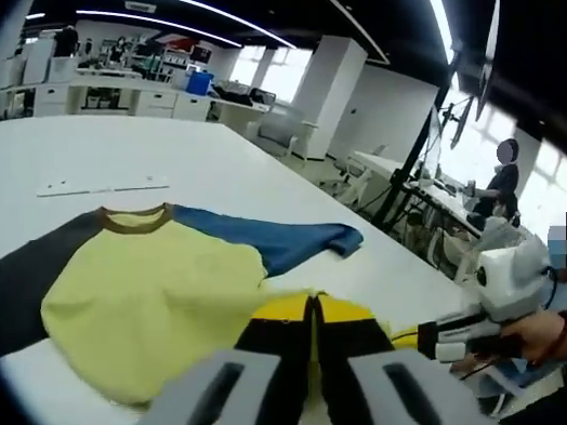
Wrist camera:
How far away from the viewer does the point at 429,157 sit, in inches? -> around 22.5 in
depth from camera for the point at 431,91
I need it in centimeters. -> around 349.6 cm
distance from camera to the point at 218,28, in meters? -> around 4.749 m
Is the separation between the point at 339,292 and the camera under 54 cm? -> yes
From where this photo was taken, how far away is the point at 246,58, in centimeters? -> around 555.8 cm
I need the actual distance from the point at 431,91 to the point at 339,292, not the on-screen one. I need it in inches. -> around 198.7 in
